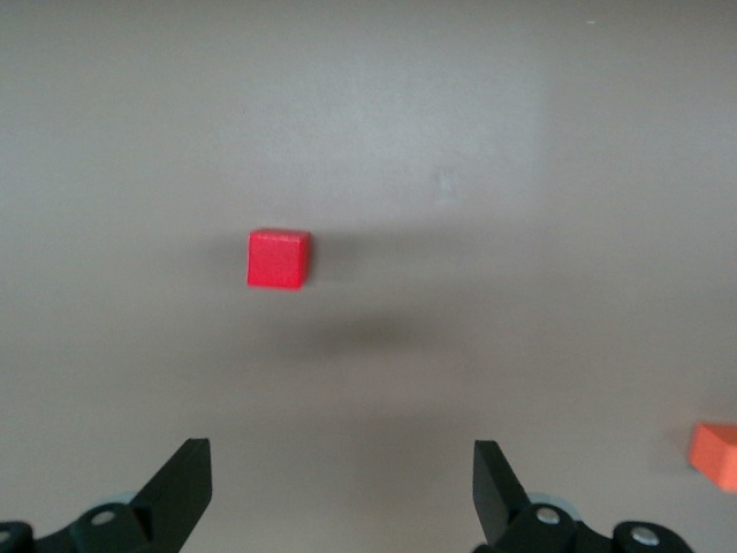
Relative to the camera, the spot at pixel (367, 536) sits at a depth of 52.0 cm.
The camera is separated from the spot at pixel (42, 157) by 42.4 cm.
The estimated depth of the spot at pixel (174, 409) from the camera is 48.3 cm.
Along the camera's viewing axis, the spot at pixel (17, 270) is 44.7 cm out.
Relative to the camera, the spot at pixel (578, 335) sits at a depth of 47.1 cm.
